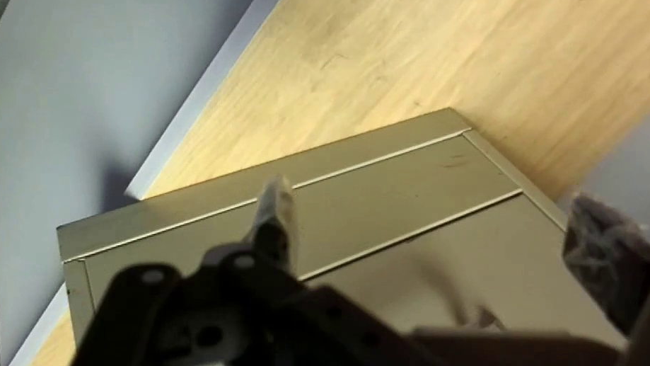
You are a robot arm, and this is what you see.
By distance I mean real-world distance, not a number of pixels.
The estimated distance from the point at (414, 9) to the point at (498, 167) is 16 centimeters.
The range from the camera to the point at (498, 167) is 48 centimeters.
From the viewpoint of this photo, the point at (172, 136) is 43 centimeters away.
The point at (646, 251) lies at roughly 13 centimeters from the camera.
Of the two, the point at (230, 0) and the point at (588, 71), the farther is the point at (588, 71).
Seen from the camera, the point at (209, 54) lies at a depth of 44 centimeters.
